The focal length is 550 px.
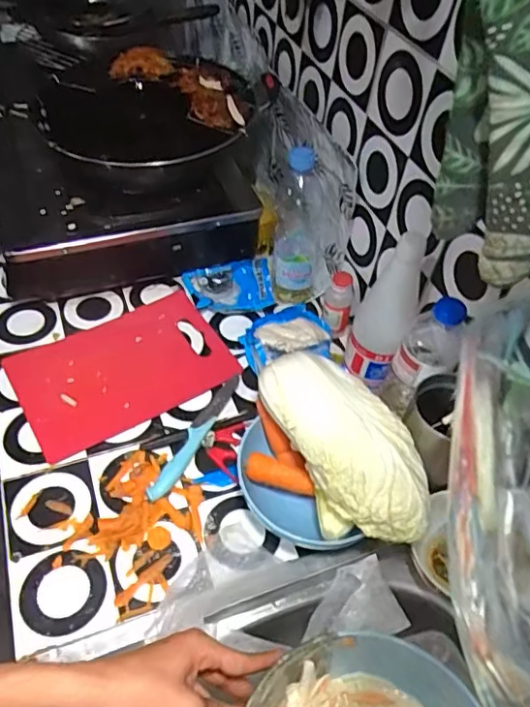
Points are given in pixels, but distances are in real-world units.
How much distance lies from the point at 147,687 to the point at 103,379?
1.411 ft

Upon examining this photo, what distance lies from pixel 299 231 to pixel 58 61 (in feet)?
1.648

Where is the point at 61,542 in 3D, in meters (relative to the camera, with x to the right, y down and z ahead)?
(-0.222, 0.206, 0.600)

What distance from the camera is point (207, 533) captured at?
62.4cm

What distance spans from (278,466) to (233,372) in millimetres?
181

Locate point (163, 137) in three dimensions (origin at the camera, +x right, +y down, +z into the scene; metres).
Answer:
(-0.151, -0.322, 0.813)

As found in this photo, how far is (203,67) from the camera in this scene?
2.550 ft

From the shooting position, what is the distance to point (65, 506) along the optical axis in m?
0.628

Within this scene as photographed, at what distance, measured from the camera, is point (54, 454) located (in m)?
0.662

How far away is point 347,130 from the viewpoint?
753 mm

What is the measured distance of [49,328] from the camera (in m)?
0.773

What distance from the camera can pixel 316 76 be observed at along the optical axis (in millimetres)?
781

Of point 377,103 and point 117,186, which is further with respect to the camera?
point 117,186

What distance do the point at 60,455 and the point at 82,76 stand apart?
542 mm

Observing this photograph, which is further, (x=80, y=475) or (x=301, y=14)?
(x=301, y=14)

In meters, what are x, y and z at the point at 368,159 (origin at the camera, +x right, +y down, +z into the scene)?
(0.129, -0.243, 0.691)

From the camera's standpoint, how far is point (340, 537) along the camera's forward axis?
0.565 m

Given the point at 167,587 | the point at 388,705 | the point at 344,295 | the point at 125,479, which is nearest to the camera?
the point at 388,705

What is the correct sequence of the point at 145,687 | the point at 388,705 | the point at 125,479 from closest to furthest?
the point at 145,687 < the point at 388,705 < the point at 125,479

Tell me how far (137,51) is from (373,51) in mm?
331

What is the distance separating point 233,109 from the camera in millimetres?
730

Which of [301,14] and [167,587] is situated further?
[301,14]

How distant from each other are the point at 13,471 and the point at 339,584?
15.48 inches
